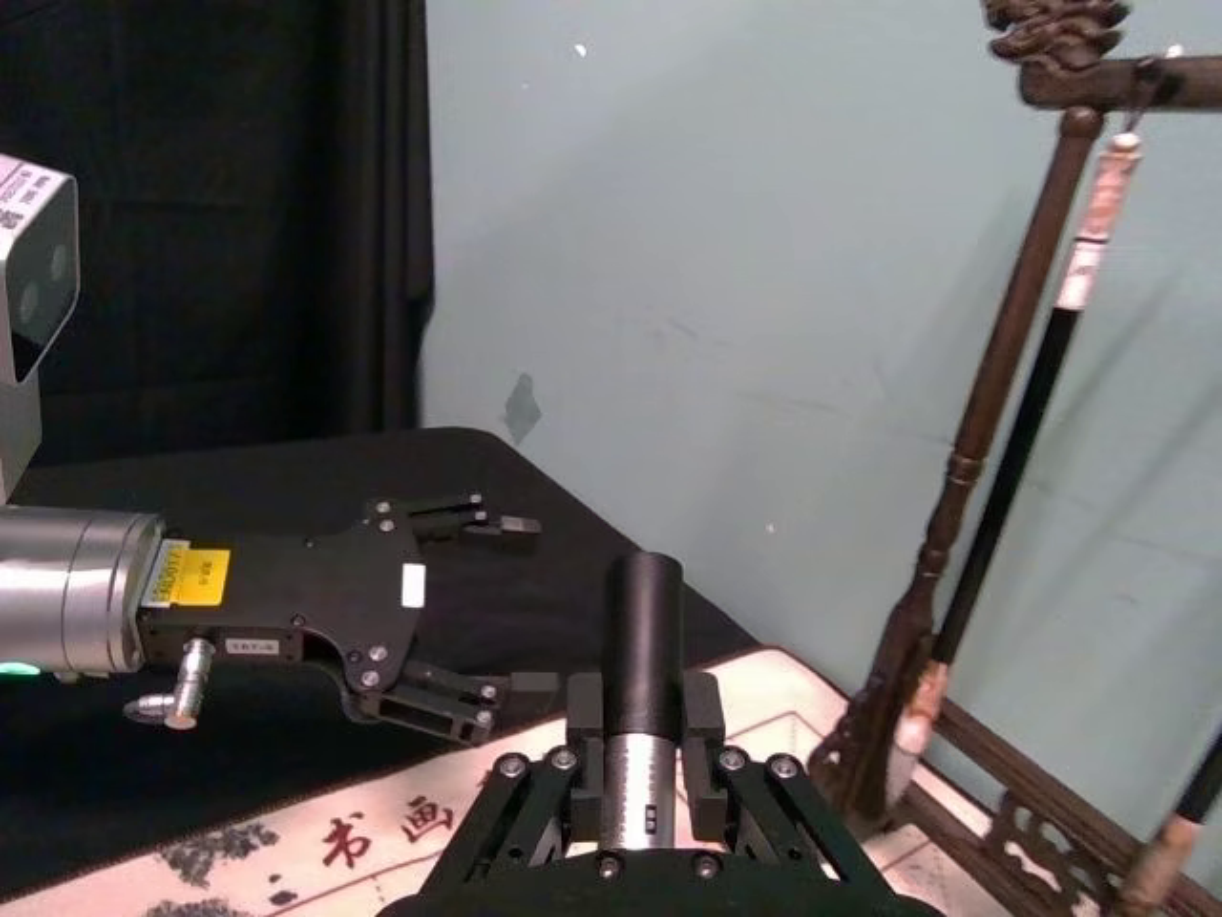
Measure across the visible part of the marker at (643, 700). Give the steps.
True size ≈ 1.6 cm
Edge pixels: (603, 699), (679, 701)
Size in the image = √((679 - 603)² + (701 - 699)²) = 76 px
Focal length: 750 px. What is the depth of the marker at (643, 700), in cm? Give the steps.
Depth = focal length × true size / size in the image = 750 × 1.6 / 76 = 15.8 cm
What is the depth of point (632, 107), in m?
0.580
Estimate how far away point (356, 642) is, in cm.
27.4
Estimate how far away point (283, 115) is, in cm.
83.4
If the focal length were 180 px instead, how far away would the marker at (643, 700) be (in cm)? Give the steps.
Depth = focal length × true size / size in the image = 180 × 1.6 / 76 = 3.8 cm
